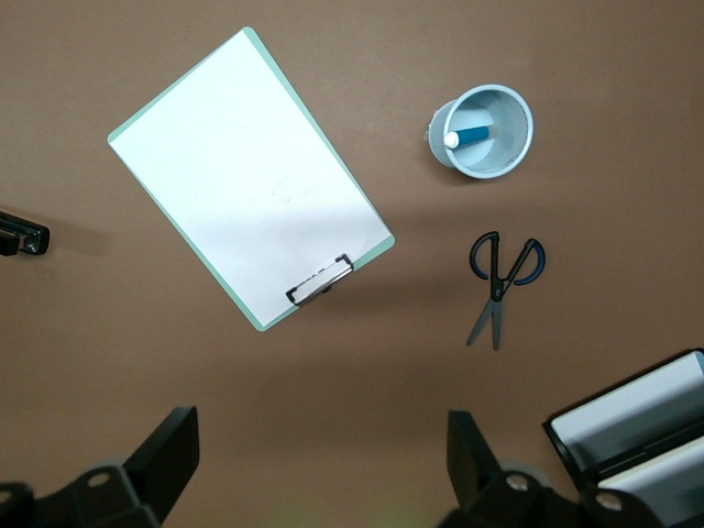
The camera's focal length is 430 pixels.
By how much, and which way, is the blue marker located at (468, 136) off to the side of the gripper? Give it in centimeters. Right: 12.9 centimeters.
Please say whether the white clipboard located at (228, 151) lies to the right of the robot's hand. No.
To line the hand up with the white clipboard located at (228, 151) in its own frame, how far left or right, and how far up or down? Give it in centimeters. Left: 14.0 centimeters, up: 15.7 centimeters.
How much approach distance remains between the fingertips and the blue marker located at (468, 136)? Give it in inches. 11.3 inches.
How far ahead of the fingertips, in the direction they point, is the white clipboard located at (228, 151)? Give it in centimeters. 37.5 centimeters.
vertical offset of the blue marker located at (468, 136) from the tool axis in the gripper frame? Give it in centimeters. Up: 15.9 centimeters.
